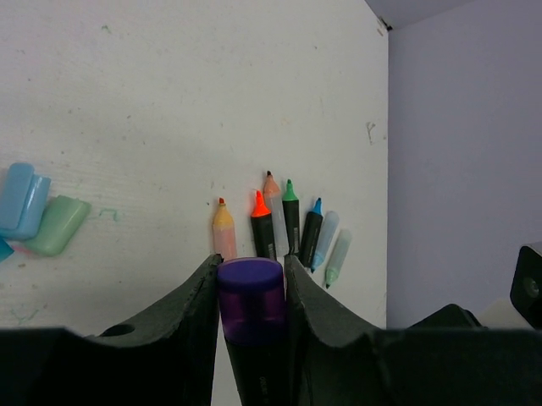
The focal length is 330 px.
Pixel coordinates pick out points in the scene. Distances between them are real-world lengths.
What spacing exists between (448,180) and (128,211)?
61.0 cm

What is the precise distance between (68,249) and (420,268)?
62.9cm

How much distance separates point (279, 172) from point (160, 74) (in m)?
0.18

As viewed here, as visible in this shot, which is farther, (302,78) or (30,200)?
(302,78)

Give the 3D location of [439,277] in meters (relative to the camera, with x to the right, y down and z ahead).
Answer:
(0.322, 0.143, 0.646)

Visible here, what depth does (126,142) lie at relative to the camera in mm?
268

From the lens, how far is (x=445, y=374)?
0.03 meters

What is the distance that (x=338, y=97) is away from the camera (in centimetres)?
54.1

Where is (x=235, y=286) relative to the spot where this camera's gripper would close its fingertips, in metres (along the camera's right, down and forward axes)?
(-0.007, 0.006, -0.025)

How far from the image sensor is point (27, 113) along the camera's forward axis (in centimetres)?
21.7

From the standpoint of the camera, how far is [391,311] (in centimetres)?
69.4

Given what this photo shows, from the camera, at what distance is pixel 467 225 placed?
0.63 metres

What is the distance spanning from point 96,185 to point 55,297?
0.08 m

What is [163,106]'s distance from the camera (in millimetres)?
295

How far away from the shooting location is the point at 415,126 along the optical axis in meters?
0.71

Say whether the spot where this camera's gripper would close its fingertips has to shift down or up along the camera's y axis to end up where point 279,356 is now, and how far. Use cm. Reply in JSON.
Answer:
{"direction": "down", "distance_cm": 4.0}

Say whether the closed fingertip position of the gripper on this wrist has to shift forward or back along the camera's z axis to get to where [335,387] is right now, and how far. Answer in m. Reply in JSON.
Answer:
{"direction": "back", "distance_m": 0.099}

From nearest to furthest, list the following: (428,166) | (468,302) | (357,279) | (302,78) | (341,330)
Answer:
1. (341,330)
2. (302,78)
3. (357,279)
4. (468,302)
5. (428,166)

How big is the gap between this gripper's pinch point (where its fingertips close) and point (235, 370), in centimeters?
5.0

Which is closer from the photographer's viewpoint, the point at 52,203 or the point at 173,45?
the point at 52,203

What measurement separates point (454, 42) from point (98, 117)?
2.369ft

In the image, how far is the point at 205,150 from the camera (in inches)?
12.95

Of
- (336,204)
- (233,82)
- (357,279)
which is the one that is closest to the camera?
(233,82)

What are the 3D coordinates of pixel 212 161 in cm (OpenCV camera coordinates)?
(-6.5, -4.4, 33.5)

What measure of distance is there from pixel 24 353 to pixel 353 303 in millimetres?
561

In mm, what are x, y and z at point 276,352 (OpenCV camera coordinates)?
(0, 61, 137)

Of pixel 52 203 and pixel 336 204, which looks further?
pixel 336 204
